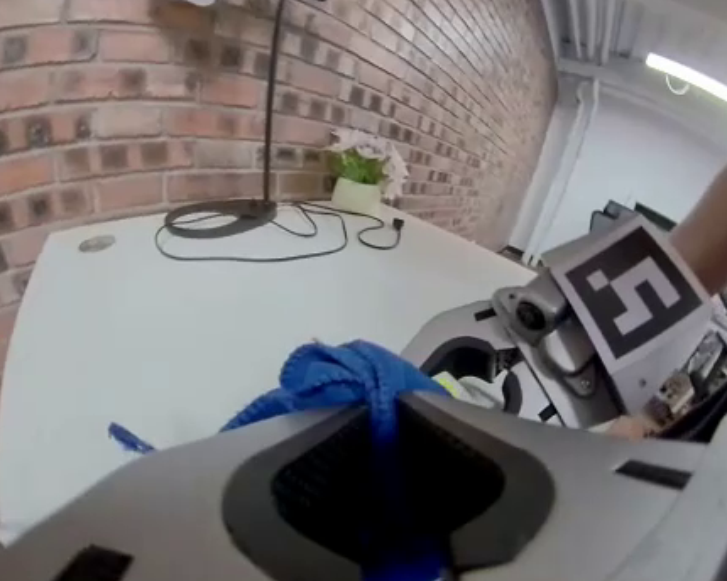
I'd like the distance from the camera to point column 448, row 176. About 108.0 centimeters
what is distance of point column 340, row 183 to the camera About 59.7 centimeters
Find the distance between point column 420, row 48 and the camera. About 57.1 centimeters
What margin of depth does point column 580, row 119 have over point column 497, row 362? About 176.6 centimeters
